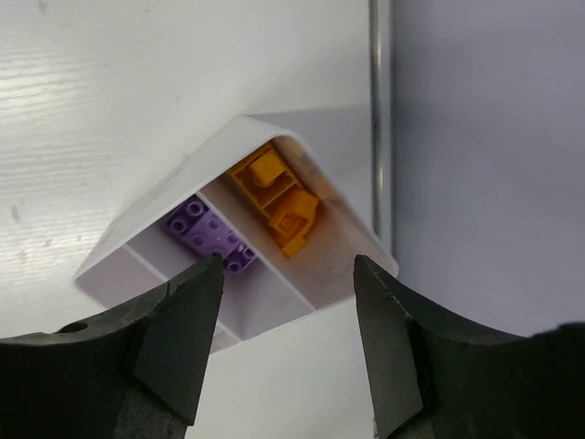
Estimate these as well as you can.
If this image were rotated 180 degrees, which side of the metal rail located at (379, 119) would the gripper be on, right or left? right
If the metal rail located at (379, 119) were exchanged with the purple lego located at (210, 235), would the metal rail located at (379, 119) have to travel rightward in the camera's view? no
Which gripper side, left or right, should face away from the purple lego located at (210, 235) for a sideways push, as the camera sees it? right
